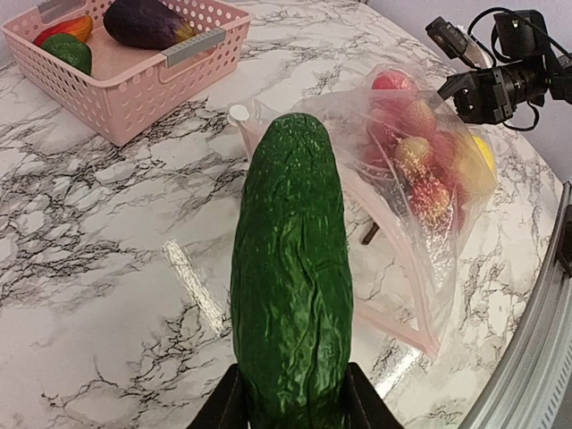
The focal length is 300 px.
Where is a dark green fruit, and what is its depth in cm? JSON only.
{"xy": [290, 283], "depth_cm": 8.3}
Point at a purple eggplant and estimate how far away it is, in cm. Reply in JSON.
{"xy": [146, 24], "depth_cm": 29.6}
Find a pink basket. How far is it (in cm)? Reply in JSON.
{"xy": [134, 87], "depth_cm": 21.3}
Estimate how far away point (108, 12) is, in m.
0.288
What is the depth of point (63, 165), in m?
0.232
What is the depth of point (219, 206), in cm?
25.3
